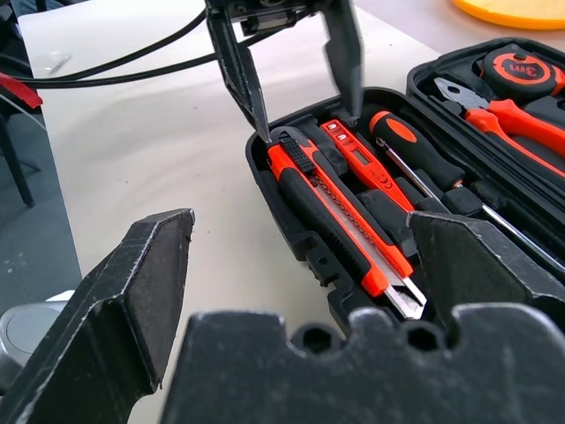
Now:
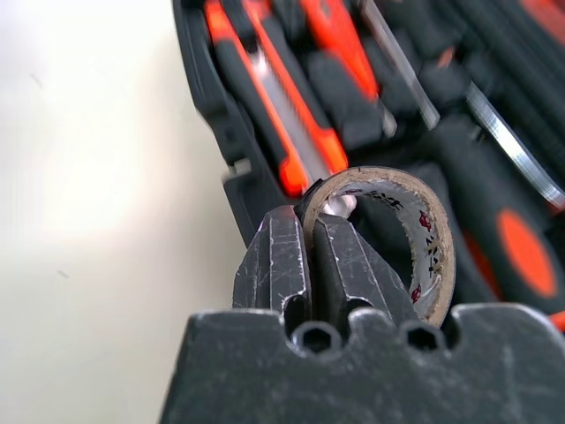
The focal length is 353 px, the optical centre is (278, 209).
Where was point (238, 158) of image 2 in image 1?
[332, 279]
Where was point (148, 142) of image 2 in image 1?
[240, 270]
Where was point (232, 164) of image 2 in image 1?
[326, 284]
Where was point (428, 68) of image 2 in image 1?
[448, 194]
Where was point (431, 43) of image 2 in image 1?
[445, 179]
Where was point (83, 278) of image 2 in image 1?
hidden
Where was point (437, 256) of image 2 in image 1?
hidden
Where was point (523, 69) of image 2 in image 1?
[515, 189]
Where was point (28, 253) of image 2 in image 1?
hidden
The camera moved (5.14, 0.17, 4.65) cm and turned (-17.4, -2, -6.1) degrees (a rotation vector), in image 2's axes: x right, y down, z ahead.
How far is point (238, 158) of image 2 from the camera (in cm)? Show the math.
In image 1: (332, 279)
Lens distortion: small
Corrected for the turn = (332, 279) rotated by (17.4, 2, 6.1) degrees = (342, 177)
Parallax in x = 342 − 238 = 104 px
Pixels from centre = 342 − 278 = 64 px
Depth = (focal length × move right − pixels from centre × move ahead) / parallax = (353 × 5.14 − 64 × 4.65) / 104 = (1814.42 − 297.6) / 104 = 1516.82 / 104 = 14.6 cm
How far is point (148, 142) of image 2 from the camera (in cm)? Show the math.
In image 1: (240, 270)
Lens distortion: small
Corrected for the turn = (240, 270) rotated by (17.4, 2, 6.1) degrees = (252, 158)
Parallax in x = 252 − 148 = 104 px
Pixels from centre = 252 − 278 = -26 px
Depth = (focal length × move right − pixels from centre × move ahead) / parallax = (353 × 5.14 − (-26) × 4.65) / 104 = (1814.42 − (-120.9)) / 104 = 1935.32 / 104 = 18.6 cm
